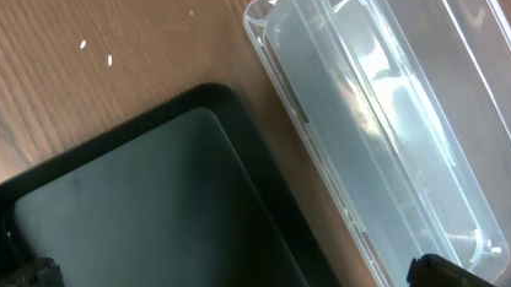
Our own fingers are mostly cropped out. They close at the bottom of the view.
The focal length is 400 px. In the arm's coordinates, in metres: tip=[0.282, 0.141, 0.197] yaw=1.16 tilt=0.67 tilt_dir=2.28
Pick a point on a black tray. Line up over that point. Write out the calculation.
Black tray: at (156, 236)
Where the gripper would land: (138, 219)
Error right in the picture ≈ 0.013 m
Error up in the picture ≈ -0.012 m
Picture right, in the arm's axes = (cos(yaw), sin(yaw)) = (cos(1.16), sin(1.16)) = (0.399, 0.917)
Picture up, in the arm's axes = (-sin(yaw), cos(yaw)) = (-0.917, 0.399)
Move = error right × picture right + error up × picture up = 0.013 × (0.399, 0.917) + (-0.012) × (-0.917, 0.399) = (0.016, 0.007) m
New position = tip + move = (0.282, 0.141) + (0.016, 0.007) = (0.298, 0.148) m
Distance to move = √(0.016² + 0.007²) = 0.017 m
Lined up before moving (within 0.02 m)? 0.017 < 0.02, so yes
